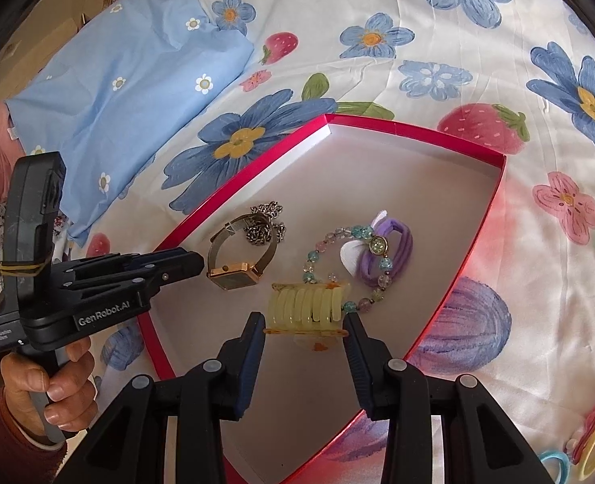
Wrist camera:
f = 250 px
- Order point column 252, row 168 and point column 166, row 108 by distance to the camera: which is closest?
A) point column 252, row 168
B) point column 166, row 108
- A
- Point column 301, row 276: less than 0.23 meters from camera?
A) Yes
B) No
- A
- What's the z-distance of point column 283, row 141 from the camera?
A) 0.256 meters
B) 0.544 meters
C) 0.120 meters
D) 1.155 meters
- A
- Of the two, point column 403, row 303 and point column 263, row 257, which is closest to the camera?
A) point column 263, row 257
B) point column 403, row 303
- B
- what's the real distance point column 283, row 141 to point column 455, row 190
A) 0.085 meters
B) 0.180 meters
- B
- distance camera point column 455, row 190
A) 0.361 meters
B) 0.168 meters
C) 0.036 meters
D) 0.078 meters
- B
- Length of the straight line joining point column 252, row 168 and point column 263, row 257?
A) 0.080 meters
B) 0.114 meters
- B
